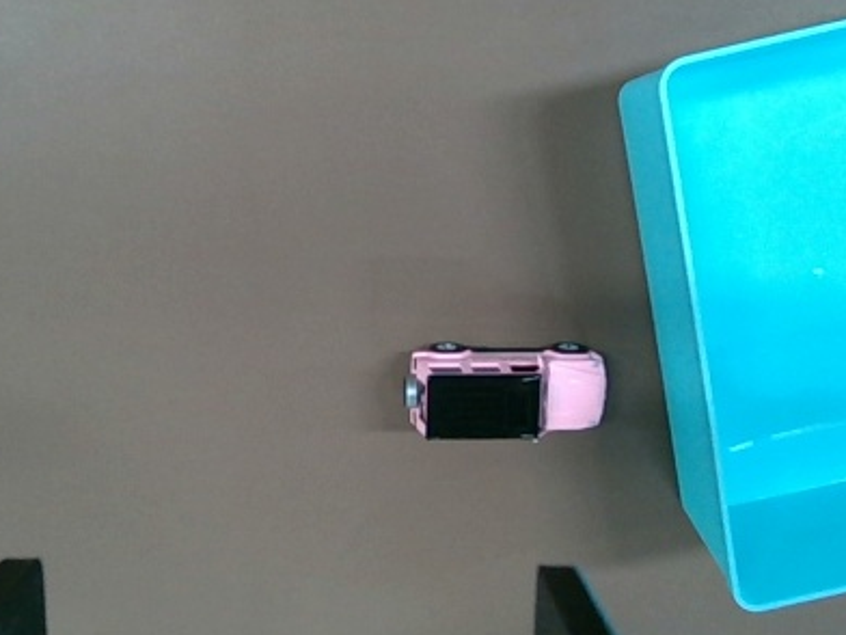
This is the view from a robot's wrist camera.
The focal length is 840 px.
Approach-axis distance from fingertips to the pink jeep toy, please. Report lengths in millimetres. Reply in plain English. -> Still 340 mm.
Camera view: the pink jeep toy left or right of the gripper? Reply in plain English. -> It's right for the pink jeep toy.
